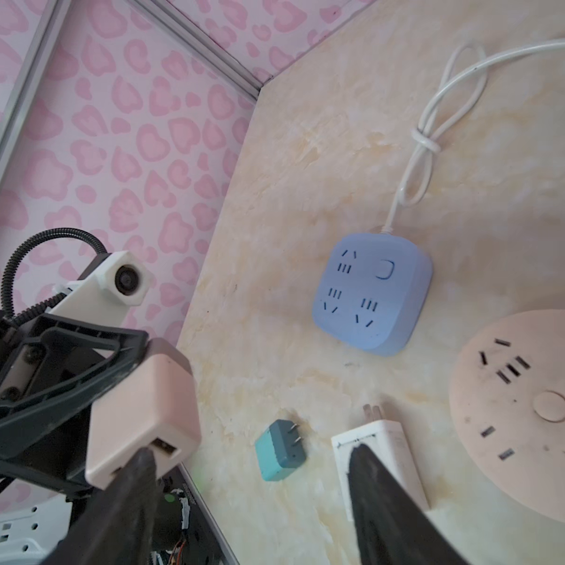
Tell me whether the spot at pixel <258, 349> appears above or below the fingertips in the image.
above
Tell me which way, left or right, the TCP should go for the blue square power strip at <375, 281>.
right
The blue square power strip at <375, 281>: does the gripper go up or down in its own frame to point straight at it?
down
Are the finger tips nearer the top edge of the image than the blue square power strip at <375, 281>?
no
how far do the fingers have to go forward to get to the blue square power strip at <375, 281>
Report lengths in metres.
0.189
